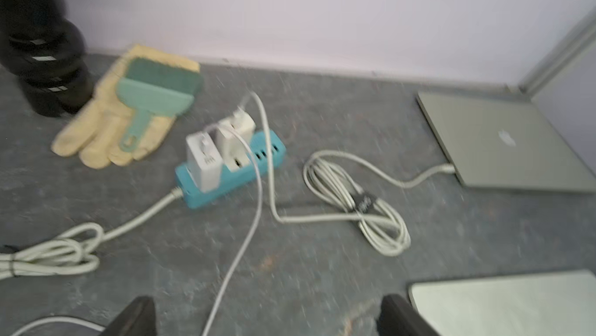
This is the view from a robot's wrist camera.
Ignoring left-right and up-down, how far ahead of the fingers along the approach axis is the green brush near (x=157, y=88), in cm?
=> 41.2cm.
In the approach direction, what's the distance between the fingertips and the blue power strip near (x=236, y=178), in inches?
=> 10.6in.
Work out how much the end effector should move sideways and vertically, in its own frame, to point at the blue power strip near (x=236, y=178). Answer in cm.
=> 3.1cm to the left, then 12.7cm down.
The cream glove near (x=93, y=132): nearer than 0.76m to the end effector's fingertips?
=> Yep.
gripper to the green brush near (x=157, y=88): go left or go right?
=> Left.
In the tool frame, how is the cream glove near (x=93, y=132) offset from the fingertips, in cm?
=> 24.1cm to the left, then 9.0cm down, then 32.5cm forward.
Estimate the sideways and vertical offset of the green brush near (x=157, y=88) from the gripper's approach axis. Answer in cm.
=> 16.9cm to the left, then 5.5cm down.
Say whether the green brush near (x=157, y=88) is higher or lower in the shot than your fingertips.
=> Higher.
